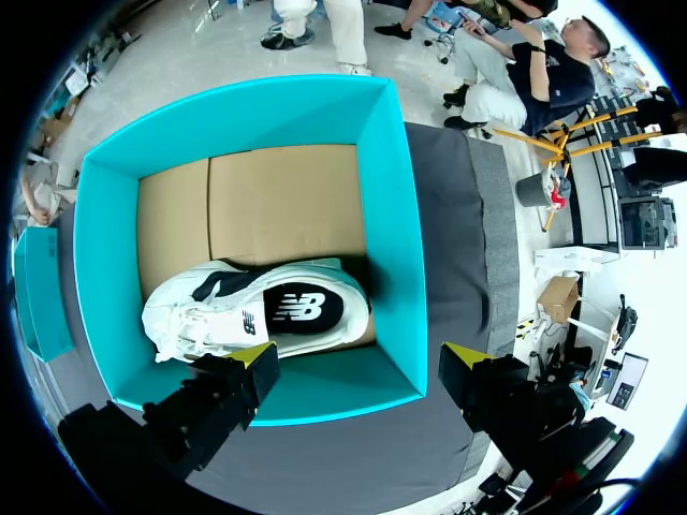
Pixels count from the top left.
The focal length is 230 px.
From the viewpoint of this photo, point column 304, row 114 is 0.19 meters away.
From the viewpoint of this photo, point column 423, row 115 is 1.14 meters away.
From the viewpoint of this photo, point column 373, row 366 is 0.24 meters away.
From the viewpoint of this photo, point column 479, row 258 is 0.35 meters away.
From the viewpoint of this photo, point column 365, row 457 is 0.32 meters away.
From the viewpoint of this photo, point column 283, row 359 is 0.27 meters away.
